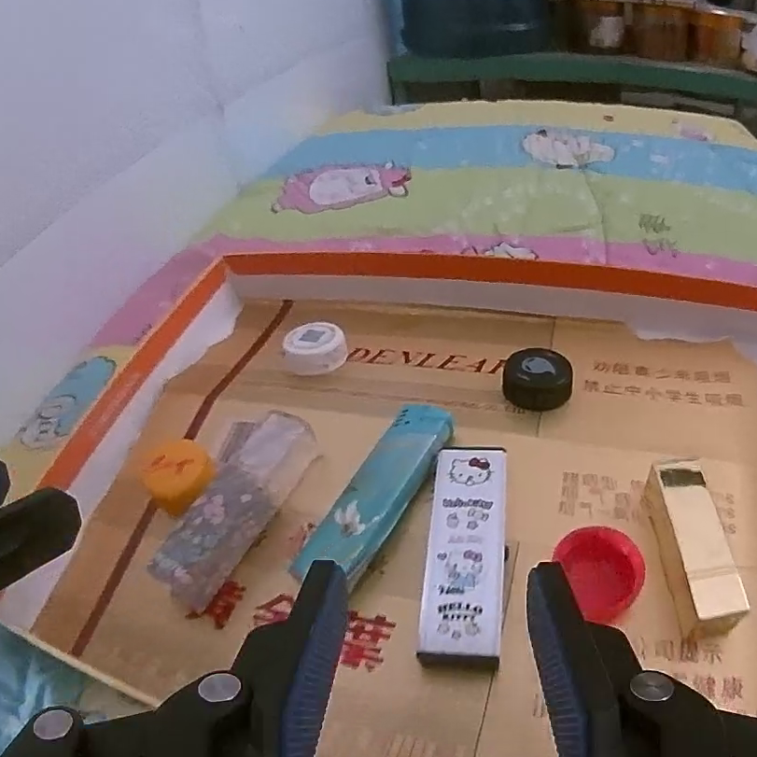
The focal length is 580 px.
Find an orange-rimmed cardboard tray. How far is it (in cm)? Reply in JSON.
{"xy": [508, 284], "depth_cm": 27.5}
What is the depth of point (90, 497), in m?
0.216
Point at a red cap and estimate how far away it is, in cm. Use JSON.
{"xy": [598, 568], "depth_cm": 17.8}
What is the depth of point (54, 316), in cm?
29.8
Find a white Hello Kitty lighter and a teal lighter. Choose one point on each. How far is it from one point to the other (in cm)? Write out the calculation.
White Hello Kitty lighter: at (466, 554), depth ~ 17.8 cm
Teal lighter: at (371, 503), depth ~ 19.4 cm
Gap in the image plane ~ 3.4 cm
Depth gap = 19.4 - 17.8 = 1.6 cm
Distance = sqrt(gap in the image plane**2 + depth gap**2) = sqrt(3.4**2 + 1.6**2) = 3.8 cm
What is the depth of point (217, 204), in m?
0.454
